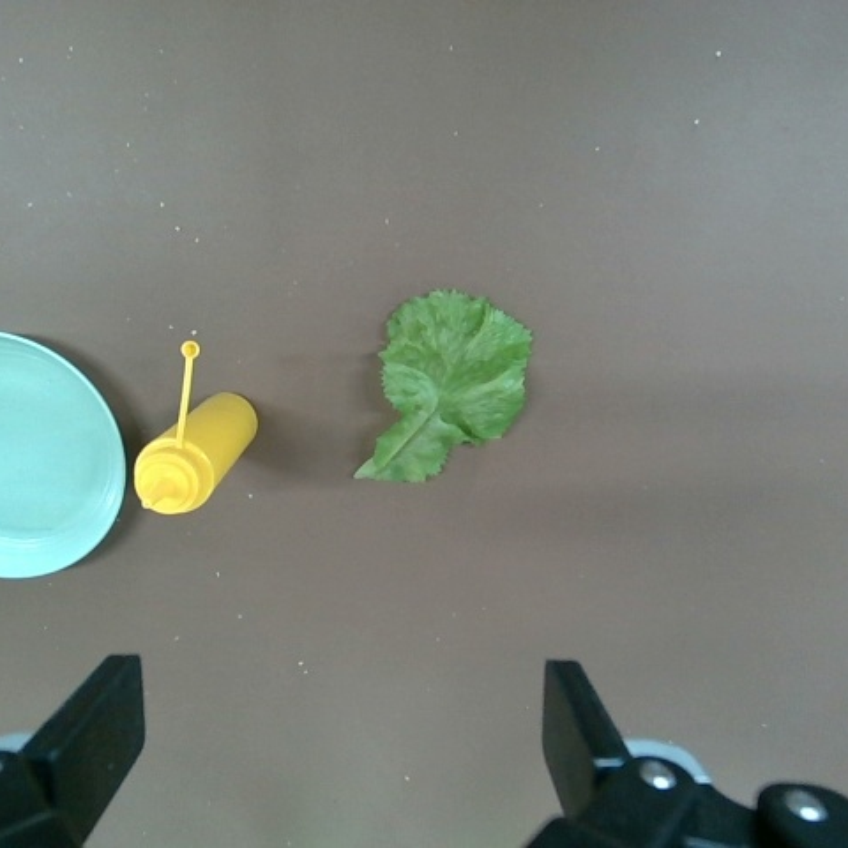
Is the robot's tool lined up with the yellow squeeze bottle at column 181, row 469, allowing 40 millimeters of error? no
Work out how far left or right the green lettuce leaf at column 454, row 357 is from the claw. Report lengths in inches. right 2.3 inches
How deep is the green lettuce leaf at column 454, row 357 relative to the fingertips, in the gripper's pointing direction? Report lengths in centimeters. 36.5 centimeters
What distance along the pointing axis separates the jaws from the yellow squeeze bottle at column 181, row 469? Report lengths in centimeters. 23.3 centimeters
